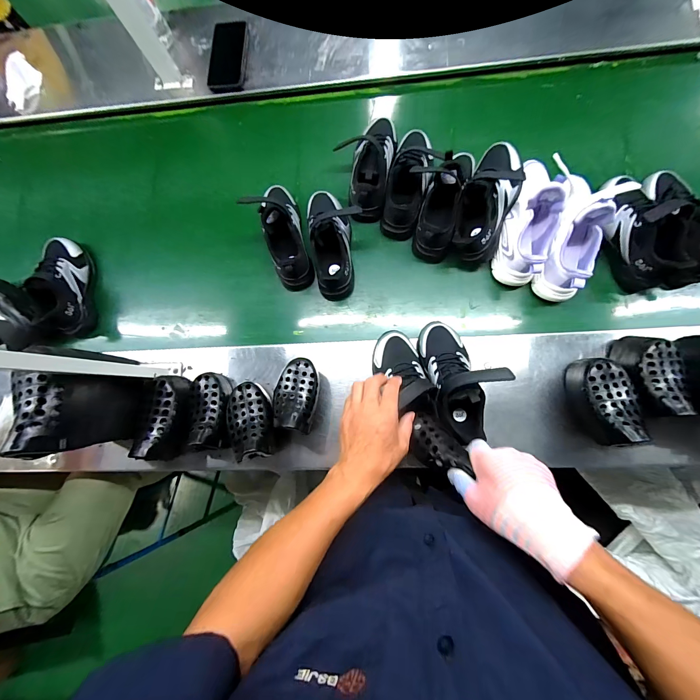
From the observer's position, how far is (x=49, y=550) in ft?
2.198

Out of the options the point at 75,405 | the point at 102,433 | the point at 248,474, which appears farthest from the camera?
the point at 248,474

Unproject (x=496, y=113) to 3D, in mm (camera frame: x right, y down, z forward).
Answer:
(304, -491, 644)

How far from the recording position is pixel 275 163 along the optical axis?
2.296ft

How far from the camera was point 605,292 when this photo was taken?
0.604 meters

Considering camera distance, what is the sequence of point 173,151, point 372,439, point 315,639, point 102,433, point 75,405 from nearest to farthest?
point 315,639 → point 372,439 → point 75,405 → point 102,433 → point 173,151

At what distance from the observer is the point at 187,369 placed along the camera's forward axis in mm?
628

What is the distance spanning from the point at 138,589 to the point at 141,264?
135.8 cm

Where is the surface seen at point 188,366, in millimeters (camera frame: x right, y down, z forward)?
(-327, 33, 627)

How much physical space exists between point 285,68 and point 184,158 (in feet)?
0.990

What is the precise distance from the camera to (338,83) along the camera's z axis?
697 millimetres

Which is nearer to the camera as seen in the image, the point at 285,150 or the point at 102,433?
the point at 102,433

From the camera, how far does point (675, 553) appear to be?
0.773 meters

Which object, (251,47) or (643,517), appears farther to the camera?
(643,517)

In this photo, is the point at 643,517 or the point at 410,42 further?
the point at 643,517

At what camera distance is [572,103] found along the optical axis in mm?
641

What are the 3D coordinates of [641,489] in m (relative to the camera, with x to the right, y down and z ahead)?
(0.756, 0.363, 0.806)

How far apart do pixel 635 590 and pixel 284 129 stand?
3.004 feet

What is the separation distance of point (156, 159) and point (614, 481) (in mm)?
1387

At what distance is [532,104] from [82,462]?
4.327 ft

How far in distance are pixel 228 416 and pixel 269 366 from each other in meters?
0.124

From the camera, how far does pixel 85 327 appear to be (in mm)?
661

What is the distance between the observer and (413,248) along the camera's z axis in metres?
0.634
